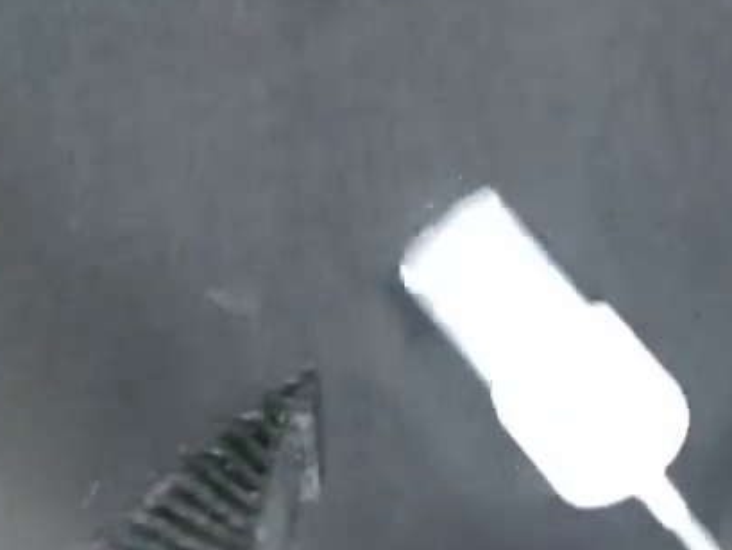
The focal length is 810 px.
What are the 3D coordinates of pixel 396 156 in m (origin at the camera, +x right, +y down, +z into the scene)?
(0.004, -0.017, 0.119)

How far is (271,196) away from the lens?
0.403ft

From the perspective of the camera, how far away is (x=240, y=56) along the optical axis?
4.45 inches

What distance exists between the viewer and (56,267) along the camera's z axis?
0.426 ft

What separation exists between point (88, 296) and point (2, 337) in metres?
0.017

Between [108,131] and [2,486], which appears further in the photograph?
[2,486]

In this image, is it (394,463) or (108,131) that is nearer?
(108,131)

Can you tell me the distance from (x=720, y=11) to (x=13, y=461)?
0.137 meters

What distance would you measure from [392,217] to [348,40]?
2.7 cm

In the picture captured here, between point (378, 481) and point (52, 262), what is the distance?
2.68 inches

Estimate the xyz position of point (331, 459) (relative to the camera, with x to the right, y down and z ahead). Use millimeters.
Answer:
(-6, 34, 147)

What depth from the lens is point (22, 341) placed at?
13.7 centimetres

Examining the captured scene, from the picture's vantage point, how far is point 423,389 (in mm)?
139

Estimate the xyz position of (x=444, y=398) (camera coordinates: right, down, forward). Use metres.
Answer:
(0.014, 0.021, 0.140)

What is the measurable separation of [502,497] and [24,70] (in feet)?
0.350

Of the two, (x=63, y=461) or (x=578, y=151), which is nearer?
(x=578, y=151)

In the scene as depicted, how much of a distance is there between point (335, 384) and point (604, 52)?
0.068 m

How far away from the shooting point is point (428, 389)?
0.457 feet

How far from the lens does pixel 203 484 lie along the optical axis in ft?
0.332

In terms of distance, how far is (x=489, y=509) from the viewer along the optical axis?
152mm

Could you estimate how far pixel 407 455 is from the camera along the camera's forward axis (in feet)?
0.481
